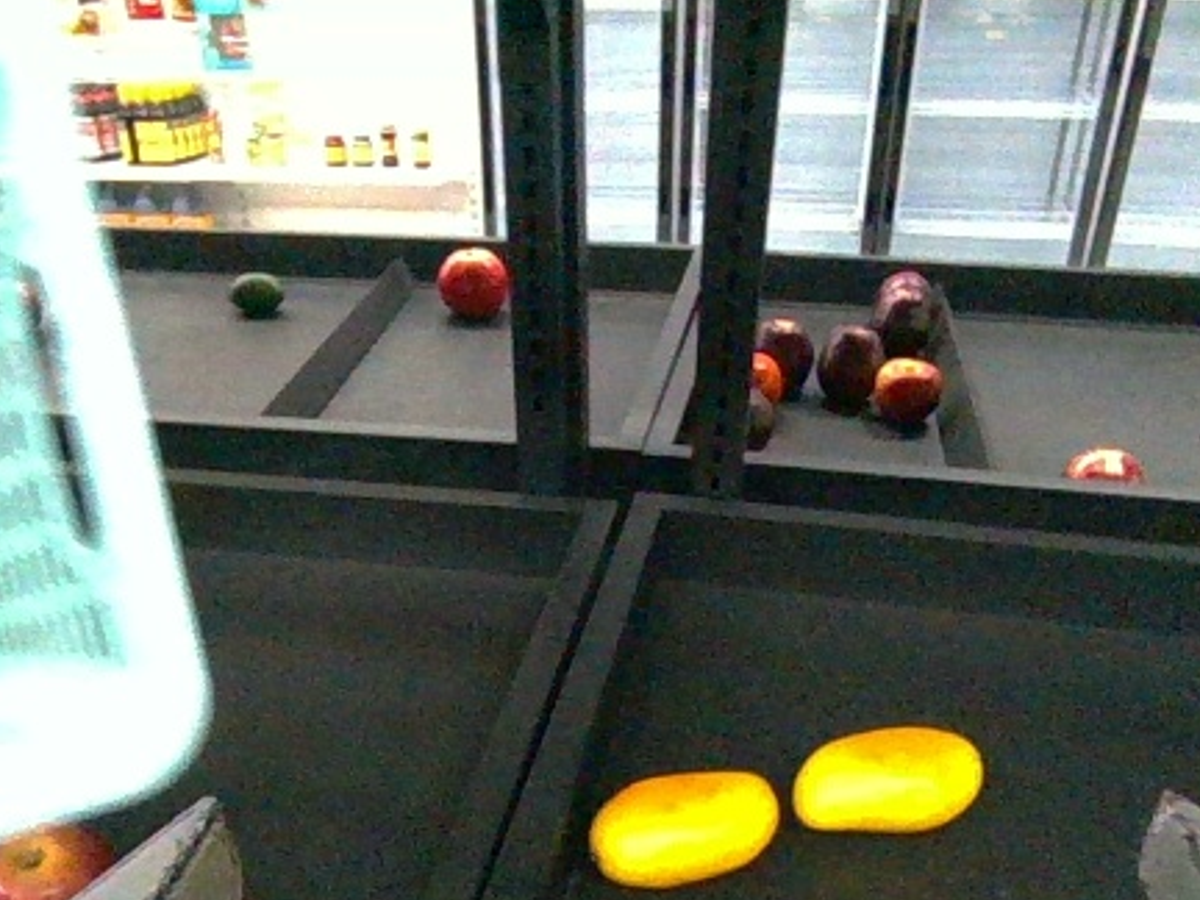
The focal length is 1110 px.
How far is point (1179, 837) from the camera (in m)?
0.096
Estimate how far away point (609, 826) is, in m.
0.640
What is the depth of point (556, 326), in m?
0.902
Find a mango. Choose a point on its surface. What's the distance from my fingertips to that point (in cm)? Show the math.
Where the fingertips would meet: pixel (659, 829), depth ≈ 10.0 cm
Mango: pixel (679, 829), depth ≈ 63.5 cm
Ahead = object depth - fingertip depth = 63.5 - 10.0 = 53.5 cm
Right of the fingertips ≈ 5.3 cm
Down from the fingertips ≈ 12.0 cm
Total distance = √(ahead² + right² + down²) = √(53.5² + 5.3² + 12.0²) = 55.1 cm
